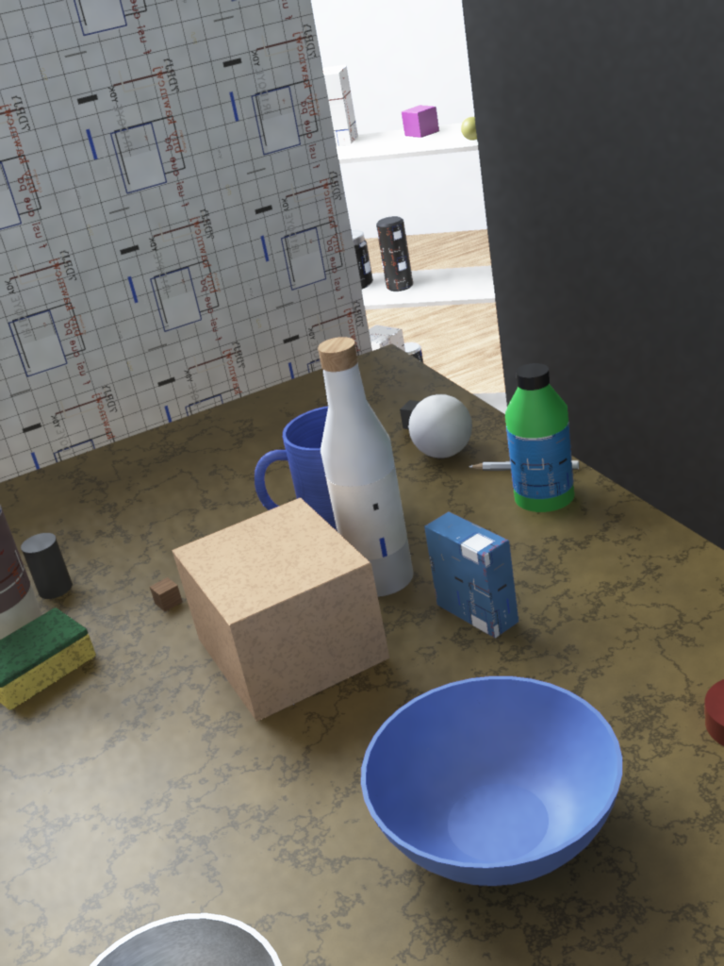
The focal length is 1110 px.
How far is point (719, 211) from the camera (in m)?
1.064
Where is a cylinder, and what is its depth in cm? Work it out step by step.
Location: (46, 565)
Edge pixels: (35, 535), (58, 597)
Size in the image = √((58 - 35)² + (597 - 535)²) = 66 px
Physical size ≈ 6.4 cm
Distance from the camera = focal length · physical size / size in the image = 1110 · 6.4 / 66 = 107.6 cm
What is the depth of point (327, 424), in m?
0.927
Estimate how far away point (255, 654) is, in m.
0.845
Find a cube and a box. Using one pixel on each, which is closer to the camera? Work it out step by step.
Cube: pixel (166, 594), depth ≈ 101.8 cm
Box: pixel (283, 606), depth ≈ 83.9 cm
Comparison: 83.9 < 101.8
Answer: box
